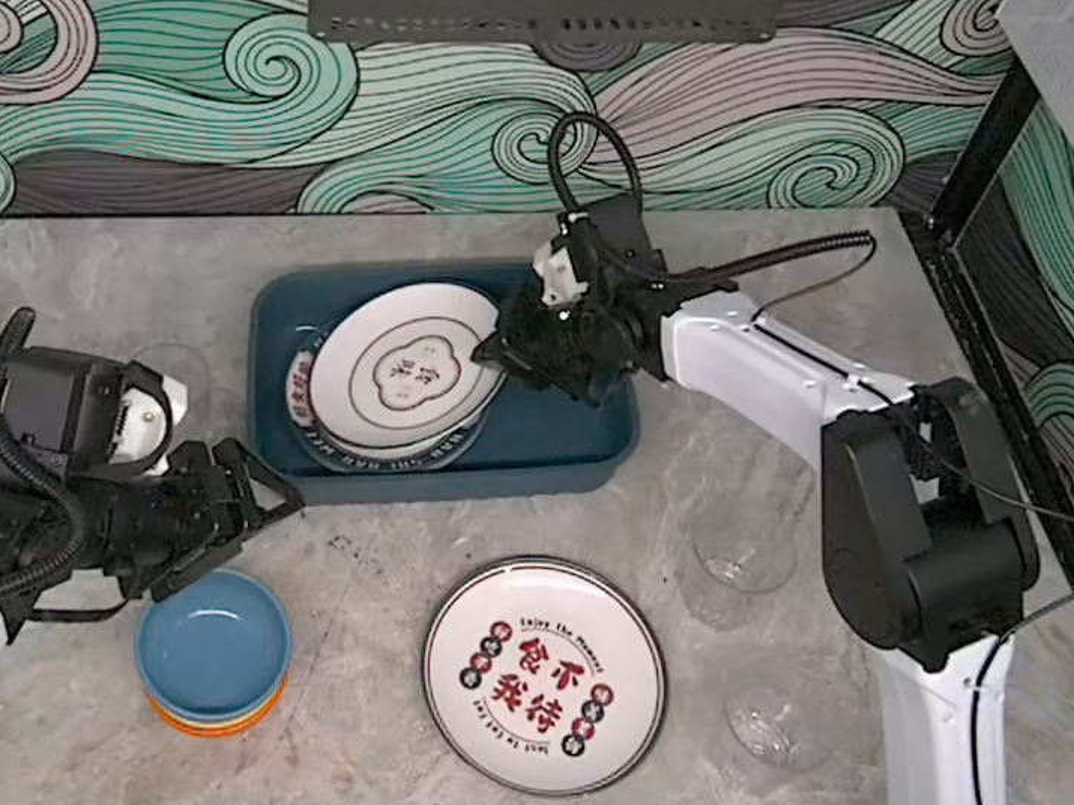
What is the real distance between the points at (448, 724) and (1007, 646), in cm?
41.5
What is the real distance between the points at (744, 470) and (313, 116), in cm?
57.6
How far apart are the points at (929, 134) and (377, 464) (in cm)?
73.0
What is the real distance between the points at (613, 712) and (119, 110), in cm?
78.5
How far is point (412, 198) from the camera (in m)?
1.29
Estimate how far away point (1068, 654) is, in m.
0.92
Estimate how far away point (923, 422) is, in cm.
60.3
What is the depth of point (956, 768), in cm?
60.5
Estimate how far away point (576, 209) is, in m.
0.83
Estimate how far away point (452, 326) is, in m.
1.05
